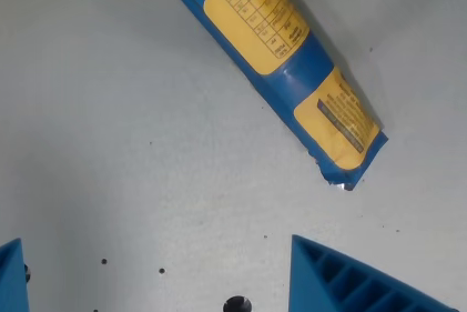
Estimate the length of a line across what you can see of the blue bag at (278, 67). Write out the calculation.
True size ≈ 3.8 cm
Opposite edges: (254, 87), (316, 37)
Size in the image = √((316 − 254)² + (87 − 37)²) = 80 px
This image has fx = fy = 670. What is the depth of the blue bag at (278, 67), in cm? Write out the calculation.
Distance = focal length × true size / size in the image = 670 × 3.8 / 80 = 31.8 cm
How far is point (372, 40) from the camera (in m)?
0.354
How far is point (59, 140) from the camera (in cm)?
37.8
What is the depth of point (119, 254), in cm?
40.8
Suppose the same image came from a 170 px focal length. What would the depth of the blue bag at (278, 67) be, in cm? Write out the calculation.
Distance = focal length × true size / size in the image = 170 × 3.8 / 80 = 8.1 cm
